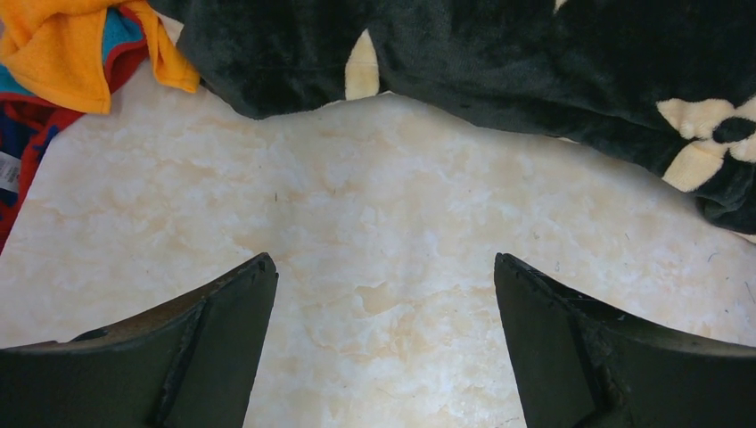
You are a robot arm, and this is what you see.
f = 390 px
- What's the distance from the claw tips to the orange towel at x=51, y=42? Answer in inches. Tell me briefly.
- approx 14.7 inches
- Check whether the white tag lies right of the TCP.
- No.
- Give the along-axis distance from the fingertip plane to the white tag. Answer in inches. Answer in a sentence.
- I'd say 7.1 inches.
